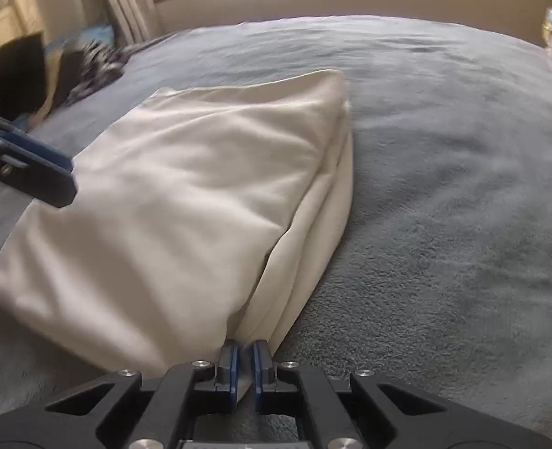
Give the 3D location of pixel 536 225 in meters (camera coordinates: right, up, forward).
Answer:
(0.170, 0.006, 0.174)

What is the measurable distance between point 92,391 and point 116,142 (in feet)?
0.877

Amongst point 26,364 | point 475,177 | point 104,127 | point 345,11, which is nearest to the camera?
point 26,364

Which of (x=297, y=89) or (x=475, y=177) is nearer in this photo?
(x=475, y=177)

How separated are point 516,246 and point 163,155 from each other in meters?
0.243

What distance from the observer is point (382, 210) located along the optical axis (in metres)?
0.206

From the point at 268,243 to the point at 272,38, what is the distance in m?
0.600

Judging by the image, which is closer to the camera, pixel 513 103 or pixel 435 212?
pixel 435 212

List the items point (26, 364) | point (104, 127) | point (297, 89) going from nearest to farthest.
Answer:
1. point (26, 364)
2. point (297, 89)
3. point (104, 127)

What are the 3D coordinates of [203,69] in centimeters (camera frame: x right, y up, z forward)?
(-11.5, 26.5, 52.3)

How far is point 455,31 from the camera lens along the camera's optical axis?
0.582 m

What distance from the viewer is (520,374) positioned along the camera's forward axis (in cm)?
11.2

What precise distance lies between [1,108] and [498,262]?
91.6 cm

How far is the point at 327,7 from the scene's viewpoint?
4.353 feet

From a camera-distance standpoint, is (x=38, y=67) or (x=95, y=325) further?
(x=38, y=67)

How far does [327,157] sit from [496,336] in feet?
0.498

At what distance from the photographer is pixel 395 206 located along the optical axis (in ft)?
0.679

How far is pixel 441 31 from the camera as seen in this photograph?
57.8 cm

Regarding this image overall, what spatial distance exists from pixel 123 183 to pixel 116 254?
6.3cm

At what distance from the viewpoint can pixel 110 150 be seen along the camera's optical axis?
0.901 feet

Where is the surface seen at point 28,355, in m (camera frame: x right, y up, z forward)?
(-0.156, -0.078, 0.160)

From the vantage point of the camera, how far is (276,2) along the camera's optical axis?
1.385 meters

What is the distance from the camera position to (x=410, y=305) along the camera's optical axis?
153 mm
